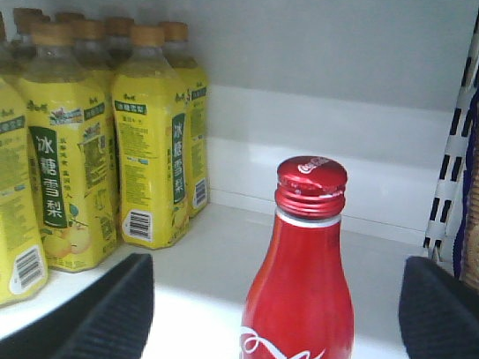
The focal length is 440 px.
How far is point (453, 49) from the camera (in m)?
0.412
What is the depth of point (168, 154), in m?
0.419
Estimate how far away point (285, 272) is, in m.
0.177
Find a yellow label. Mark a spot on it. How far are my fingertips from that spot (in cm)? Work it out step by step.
Where the fingertips would meet: at (281, 287), depth ≈ 12.0 cm
Yellow label: at (75, 213), depth ≈ 38.1 cm
Forward = object depth − fingertip depth = 38.1 − 12.0 = 26.1 cm
Right of the fingertips ≈ -17.8 cm
Down from the fingertips ≈ -0.1 cm
Total distance = √(forward² + right² + down²) = √(26.1² + (-17.8)² + (-0.1)²) = 31.6 cm
